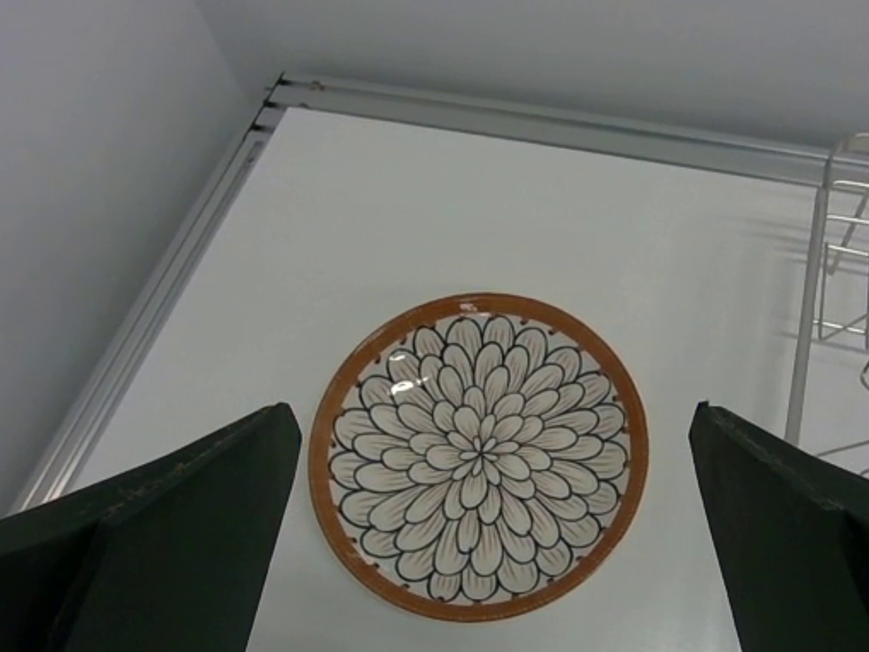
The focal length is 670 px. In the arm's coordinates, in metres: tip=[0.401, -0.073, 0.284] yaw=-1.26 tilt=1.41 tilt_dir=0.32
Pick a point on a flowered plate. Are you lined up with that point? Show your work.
Flowered plate: at (477, 446)
Going straight down, the gripper lands at: (522, 606)
Error right in the image ≈ -0.029 m
Error up in the image ≈ 0.101 m
Image right, in the arm's axes = (cos(yaw), sin(yaw)) = (cos(-1.26), sin(-1.26)) = (0.306, -0.952)
Image up, in the arm's axes = (-sin(yaw), cos(yaw)) = (0.952, 0.306)
Move = error right × image right + error up × image up = -0.029 × (0.306, -0.952) + 0.101 × (0.952, 0.306) = (0.087, 0.059) m
New position = tip + move = (0.401, -0.073) + (0.087, 0.059) = (0.488, -0.014) m
Length of the move = √(0.087² + 0.059²) = 0.105 m
Lined up (within 0.02 m)? 0.105 ≥ 0.02, so no
